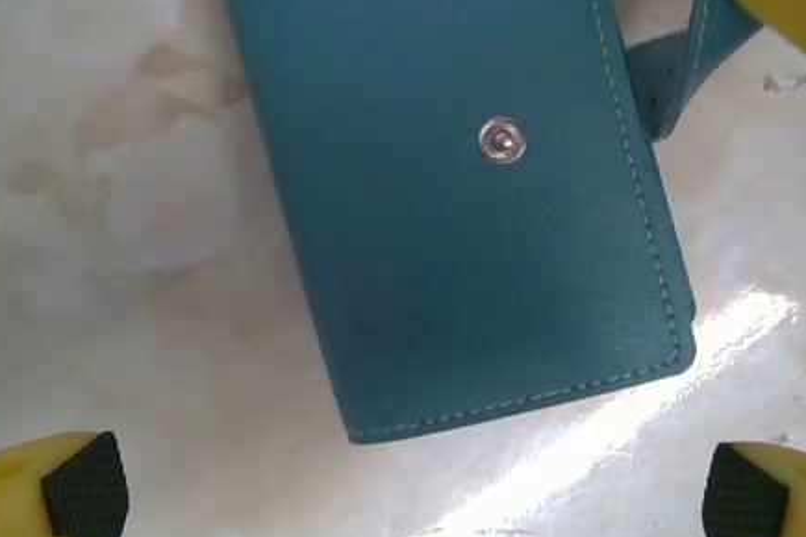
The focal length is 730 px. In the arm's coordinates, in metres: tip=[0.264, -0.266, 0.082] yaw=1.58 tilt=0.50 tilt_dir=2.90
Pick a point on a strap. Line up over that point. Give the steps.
Strap: pixel (671, 73)
Where the gripper would land: (381, 392)
Offset right in the image ~ 0.055 m
Offset up in the image ~ 0.062 m
Image right, in the arm's axes = (cos(yaw), sin(yaw)) = (cos(1.58), sin(1.58)) = (-0.009, 1.000)
Image up, in the arm's axes = (-sin(yaw), cos(yaw)) = (-1.000, -0.009)
Move = offset right * image right + offset up * image up = 0.055 * (-0.009, 1.000) + 0.062 * (-1.000, -0.009) = (-0.062, 0.054) m
Target = tip + move = (0.264, -0.266) + (-0.062, 0.054) = (0.202, -0.212) m
Length of the move = sqrt((-0.062)**2 + 0.054**2) = 0.082 m
Lined up already (within 0.02 m)? 0.082 >= 0.02, so no
